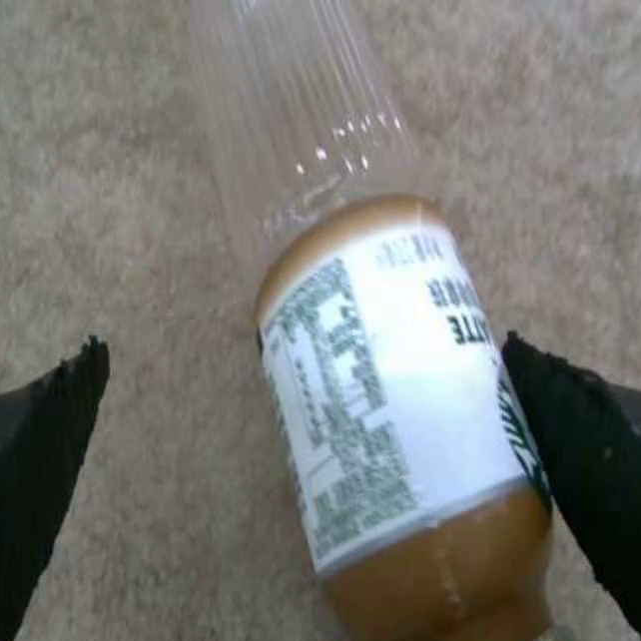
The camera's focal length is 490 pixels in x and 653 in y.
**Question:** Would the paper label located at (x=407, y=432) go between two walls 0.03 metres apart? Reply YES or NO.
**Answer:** NO.

